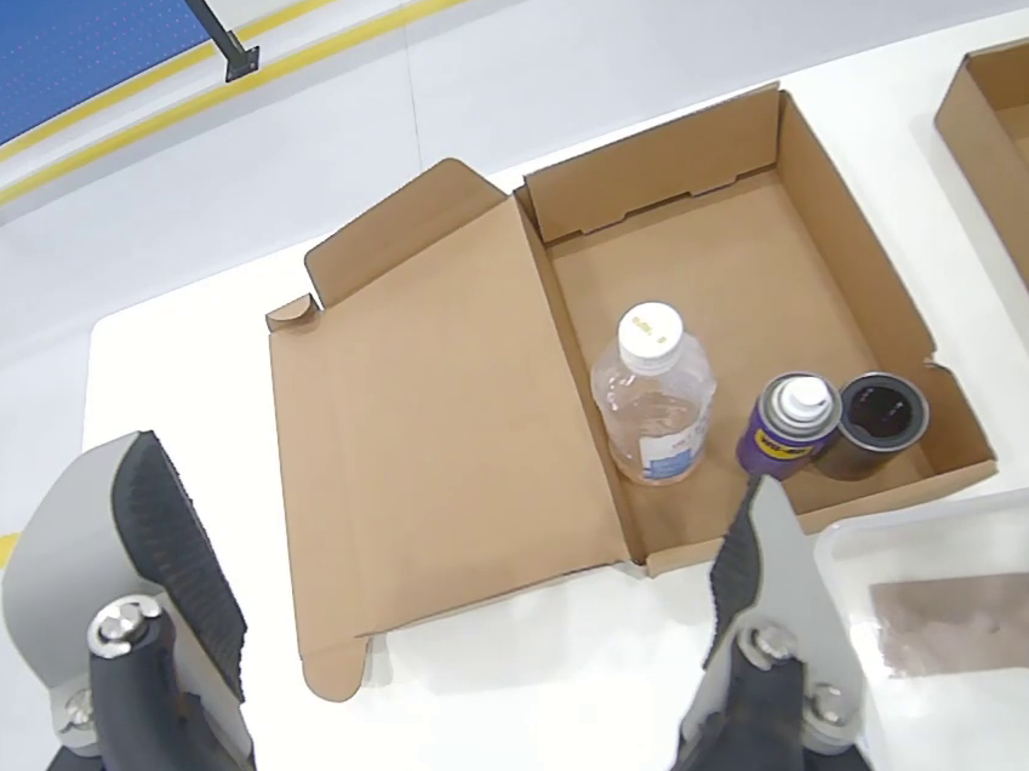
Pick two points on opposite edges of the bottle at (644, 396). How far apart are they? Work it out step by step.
True size ≈ 6.4 cm
Edge pixels: (600, 410), (714, 375)
Apparent size = sqrt((714 - 600)^2 + (410 - 375)^2) = 119 px
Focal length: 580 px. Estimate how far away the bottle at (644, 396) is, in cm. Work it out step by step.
Distance = focal length * true size / apparent size = 580 * 6.4 / 119 = 31.2 cm
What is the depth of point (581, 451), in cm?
39.1
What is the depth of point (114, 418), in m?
0.605
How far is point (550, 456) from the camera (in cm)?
40.2
